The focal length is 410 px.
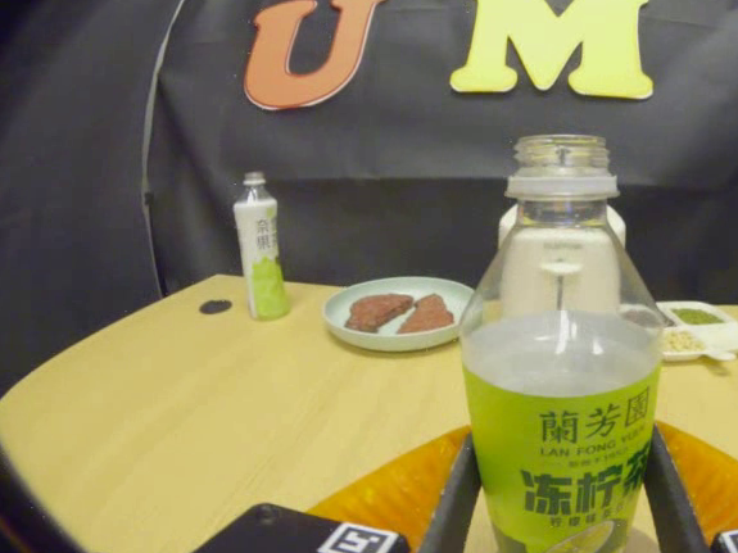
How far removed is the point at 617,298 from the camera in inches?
3.70

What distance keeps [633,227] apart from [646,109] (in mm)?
234

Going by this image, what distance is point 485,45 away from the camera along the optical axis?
1.924 ft

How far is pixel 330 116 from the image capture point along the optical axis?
2.345 feet

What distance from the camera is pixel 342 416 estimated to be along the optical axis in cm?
34.1

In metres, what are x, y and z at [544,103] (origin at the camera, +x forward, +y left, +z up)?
(0.569, -0.258, 0.326)

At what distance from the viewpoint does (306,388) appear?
393mm

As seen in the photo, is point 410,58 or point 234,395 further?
point 410,58

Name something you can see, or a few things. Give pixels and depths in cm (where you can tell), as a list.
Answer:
- white tray (705,327): 36.3 cm
- white cup (506,226)
- wooden desk (172,426)
- plate (397,311): 56.4 cm
- orange coaster (390,497): 10.3 cm
- small bottle (259,246): 55.4 cm

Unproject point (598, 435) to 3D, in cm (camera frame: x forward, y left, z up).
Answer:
(8.7, -5.4, -4.9)

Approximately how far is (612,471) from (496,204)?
0.599 meters

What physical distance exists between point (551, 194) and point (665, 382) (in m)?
0.329

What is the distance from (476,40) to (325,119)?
0.312m

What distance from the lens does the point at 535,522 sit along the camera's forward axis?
10.1cm

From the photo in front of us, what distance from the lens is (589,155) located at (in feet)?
0.320

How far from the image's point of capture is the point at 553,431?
0.090m

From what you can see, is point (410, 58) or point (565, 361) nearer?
point (565, 361)

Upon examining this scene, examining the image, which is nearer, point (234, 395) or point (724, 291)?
point (234, 395)
